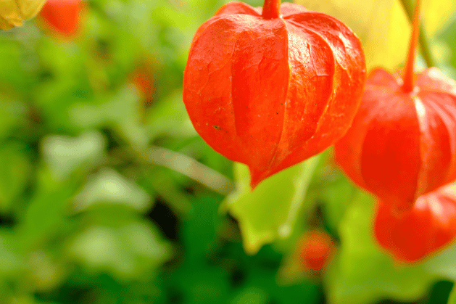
Input: please estimate depth for the large orange husk @ 273,85
Use millimeters.
Output: 125
Input: What's farther from the viewpoint: the ground cherry @ 63,13 or the slender stalk @ 415,38?
Output: ground cherry
Input: Distance of the spot at 258,84 from camera < 60 millimetres? Write 1 for yes and 0 for no.
Output: 0
Input: From where this photo was taken, how far away is the spot at 362,127? Use millimeters.
Output: 159
Input: Between the spot at 346,1 and the spot at 317,119, which is nearer the lens?
Output: spot at 317,119
Input: What distance is there between the large orange husk @ 273,85 and the spot at 362,127? Use millimeters.
Output: 44
Input: Please compute the straight-line distance between the slender stalk @ 415,38 and the ground cherry @ 63,13. Use millimeters.
Output: 337
